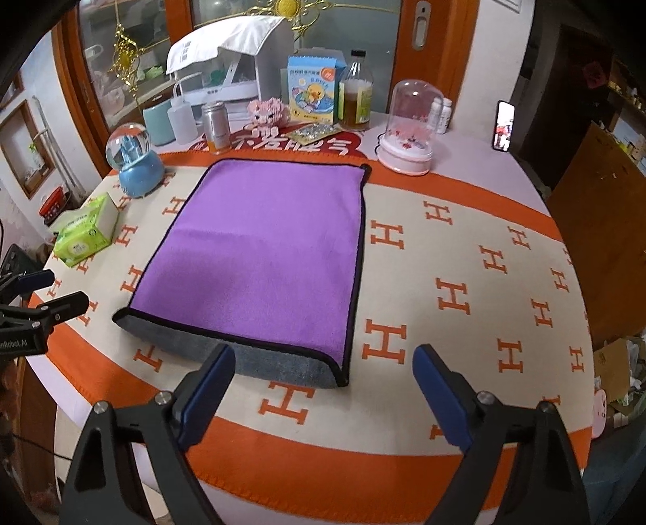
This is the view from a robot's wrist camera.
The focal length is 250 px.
Operator: Would point x=397, y=154 be more than 6 in from the camera in this shot? Yes or no?
Robot: yes
Operator: What is the distance between the camera and point x=248, y=425? Use inches. No need to be exact. Answer in a sentence.
Robot: Point x=248, y=425 sits about 8 in away.
Operator: Depth of point x=225, y=241 from the viewer? Use inches. No need to be exact. Answer in a sentence.
Robot: I'd say 12 in.
